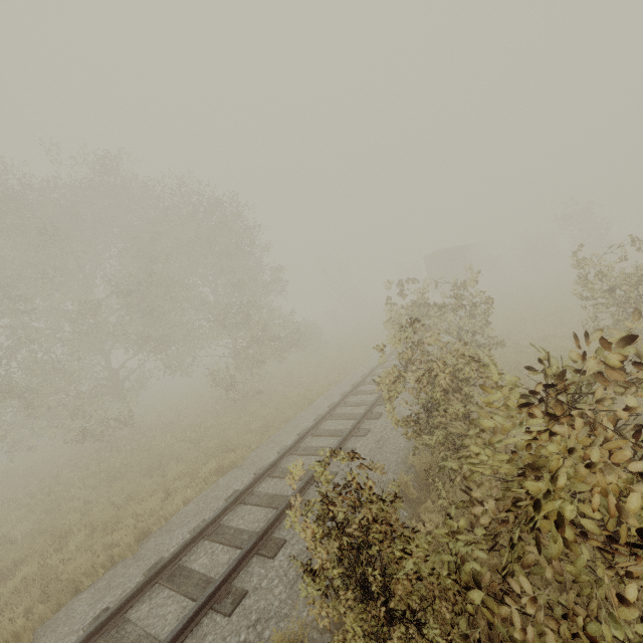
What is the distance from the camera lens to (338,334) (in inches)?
1230

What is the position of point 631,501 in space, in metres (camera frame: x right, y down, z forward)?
(2.08, 1.21, 2.15)

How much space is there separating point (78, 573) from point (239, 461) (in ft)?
13.9

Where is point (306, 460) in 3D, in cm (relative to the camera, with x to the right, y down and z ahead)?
(-40, 379, 877)

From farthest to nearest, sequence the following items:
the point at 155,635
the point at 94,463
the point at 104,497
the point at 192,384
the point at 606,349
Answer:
the point at 192,384
the point at 94,463
the point at 104,497
the point at 155,635
the point at 606,349

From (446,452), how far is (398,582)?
11.2ft

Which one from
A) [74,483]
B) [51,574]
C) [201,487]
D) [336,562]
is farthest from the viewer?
[74,483]

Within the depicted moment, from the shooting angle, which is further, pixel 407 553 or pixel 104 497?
pixel 104 497

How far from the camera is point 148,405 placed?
22.2 meters

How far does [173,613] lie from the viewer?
517cm

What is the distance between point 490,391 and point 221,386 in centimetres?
1575

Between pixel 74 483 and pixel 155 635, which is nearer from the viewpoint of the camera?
pixel 155 635

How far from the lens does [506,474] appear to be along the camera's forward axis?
3.34 metres

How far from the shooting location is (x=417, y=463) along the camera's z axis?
7.50 m

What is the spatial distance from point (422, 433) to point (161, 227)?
1640cm

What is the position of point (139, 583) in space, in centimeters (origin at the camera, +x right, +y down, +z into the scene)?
(-323, 464, 570)

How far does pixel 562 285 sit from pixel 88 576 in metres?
29.3

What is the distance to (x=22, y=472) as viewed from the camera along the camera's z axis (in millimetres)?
15328

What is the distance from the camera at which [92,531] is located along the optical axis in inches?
373

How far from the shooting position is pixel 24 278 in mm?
14102

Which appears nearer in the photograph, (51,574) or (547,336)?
(51,574)

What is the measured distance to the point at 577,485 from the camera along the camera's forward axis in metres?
2.38
